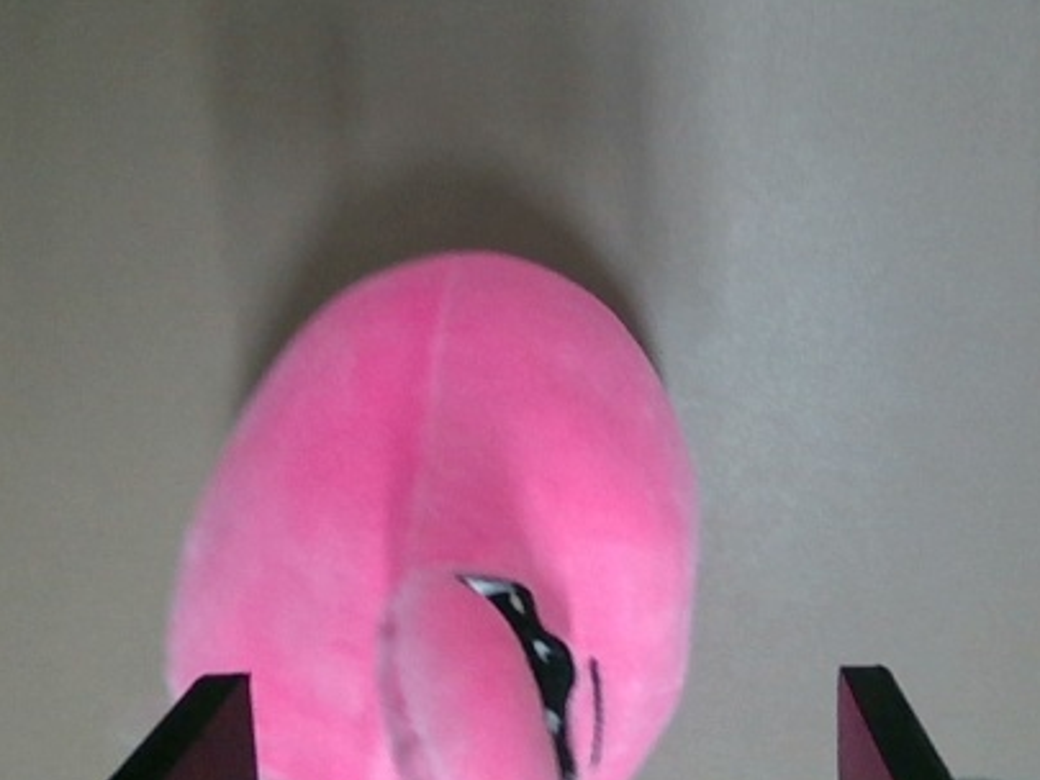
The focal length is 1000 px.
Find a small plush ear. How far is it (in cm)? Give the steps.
Position in the image: (471, 745)
Edge pixels: (394, 759), (543, 718)
Size in the image = √((543 − 394)² + (759 − 718)²) = 155 px
Actual size ≈ 2.9 cm
Distance from the camera = focal length × actual size / size in the image = 1000 × 2.9 / 155 = 18.7 cm
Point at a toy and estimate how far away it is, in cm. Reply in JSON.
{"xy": [442, 540], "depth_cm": 22.4}
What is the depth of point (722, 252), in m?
0.349
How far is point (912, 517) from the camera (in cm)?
36.5
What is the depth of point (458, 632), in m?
0.191
